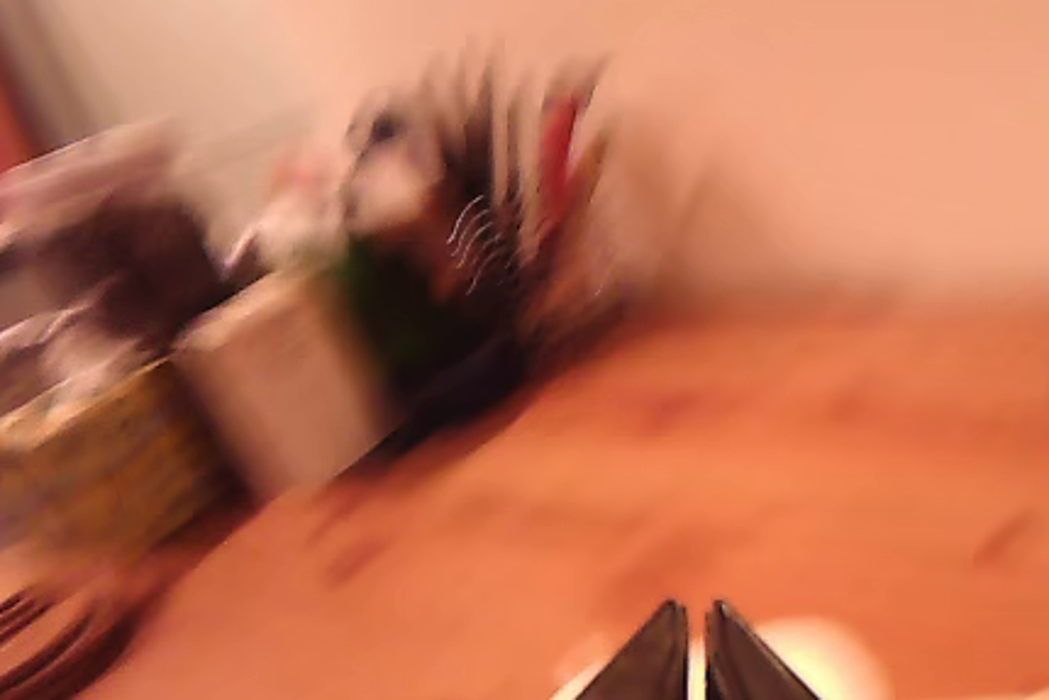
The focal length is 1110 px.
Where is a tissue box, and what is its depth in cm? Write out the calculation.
Position in the image: (110, 469)
Edge pixels: (59, 393), (144, 548)
Apparent span = √((144 − 59)² + (548 − 393)²) = 177 px
True span ≈ 13.9 cm
Depth = focal length × true span ÷ apparent span = 1110 × 13.9 ÷ 177 = 87.2 cm
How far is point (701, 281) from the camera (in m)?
1.052
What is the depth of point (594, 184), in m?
1.052
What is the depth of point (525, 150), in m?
1.020
